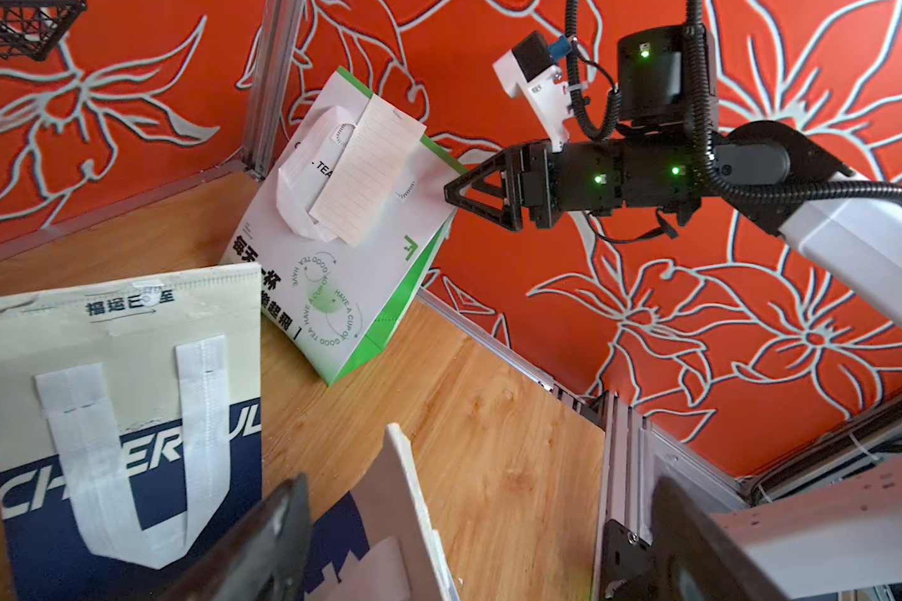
For alignment with the white lined paper receipt located at (367,175), what lateral step should the arm take?
Answer: left: 11.6 centimetres
Is the green-and-white paper bag located at (371,280) leftwards compared to the claw? Return a boolean.
Answer: true
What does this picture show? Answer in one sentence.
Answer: A black and white robot arm reaches toward a printed bag in a workspace with a wood-look surface, with other bags nearby and a decorated red wall behind.
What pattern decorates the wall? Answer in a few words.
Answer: White outlined flowers
Along the viewing direction, how far away is the white lined paper receipt located at (367,175)?
Answer: ~44.5 centimetres
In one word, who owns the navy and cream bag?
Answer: Unknown; the photo can't tell.
